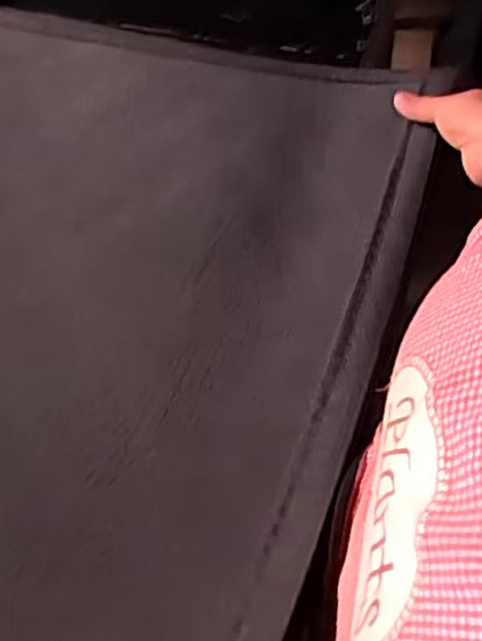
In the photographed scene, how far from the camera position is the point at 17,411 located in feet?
1.919

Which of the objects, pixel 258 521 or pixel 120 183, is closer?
pixel 258 521

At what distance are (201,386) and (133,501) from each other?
0.094 meters

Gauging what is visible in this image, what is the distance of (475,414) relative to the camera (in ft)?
0.979

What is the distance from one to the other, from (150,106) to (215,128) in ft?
0.276

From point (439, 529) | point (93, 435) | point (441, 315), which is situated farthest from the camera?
point (93, 435)

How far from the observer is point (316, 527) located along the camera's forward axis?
492mm

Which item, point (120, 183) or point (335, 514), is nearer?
point (335, 514)

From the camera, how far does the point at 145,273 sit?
0.662 meters

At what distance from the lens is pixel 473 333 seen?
0.329 metres

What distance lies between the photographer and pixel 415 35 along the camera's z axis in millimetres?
2088

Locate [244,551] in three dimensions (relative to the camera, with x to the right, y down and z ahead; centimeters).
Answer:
(0.3, 13.8, 49.3)

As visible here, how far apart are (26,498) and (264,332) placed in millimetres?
198

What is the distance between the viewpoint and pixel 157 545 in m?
0.511

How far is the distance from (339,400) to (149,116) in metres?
0.380

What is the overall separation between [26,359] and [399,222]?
11.98 inches

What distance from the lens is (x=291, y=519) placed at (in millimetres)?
499

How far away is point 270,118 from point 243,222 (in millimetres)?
139

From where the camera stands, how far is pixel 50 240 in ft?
2.236

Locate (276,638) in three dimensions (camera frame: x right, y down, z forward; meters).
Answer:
(0.020, 0.170, 0.445)

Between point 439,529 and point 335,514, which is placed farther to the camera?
point 335,514

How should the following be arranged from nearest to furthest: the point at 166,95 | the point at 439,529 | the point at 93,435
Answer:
the point at 439,529, the point at 93,435, the point at 166,95

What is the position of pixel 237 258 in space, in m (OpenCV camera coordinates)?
(-0.003, -0.051, 0.659)
